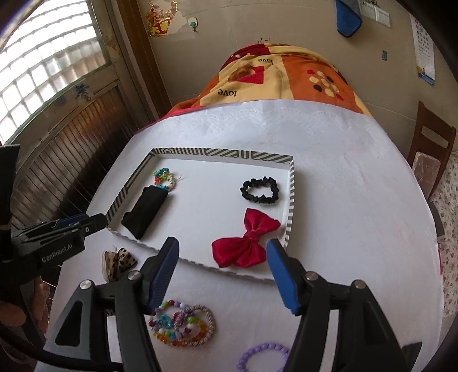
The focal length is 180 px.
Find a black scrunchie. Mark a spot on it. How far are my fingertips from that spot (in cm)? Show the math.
Where the fingertips would meet: at (222, 243), depth ≈ 12.9 cm
Black scrunchie: at (253, 182), depth ≈ 31.3 cm
Ahead = object depth - fingertip depth = 31.3 - 12.9 = 18.4 cm
Right of the fingertips ≈ 5.8 cm
Down from the fingertips ≈ -6.0 cm
Distance = √(ahead² + right² + down²) = √(18.4² + 5.8² + (-6.0)²) = 20.2 cm
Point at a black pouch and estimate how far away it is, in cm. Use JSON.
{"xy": [137, 220], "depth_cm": 27.9}
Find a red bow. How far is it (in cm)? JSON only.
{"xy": [244, 252], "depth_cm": 22.6}
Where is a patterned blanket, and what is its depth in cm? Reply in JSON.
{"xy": [260, 71], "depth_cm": 46.3}
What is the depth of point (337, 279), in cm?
19.1
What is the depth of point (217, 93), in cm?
43.8
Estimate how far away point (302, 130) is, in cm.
35.3
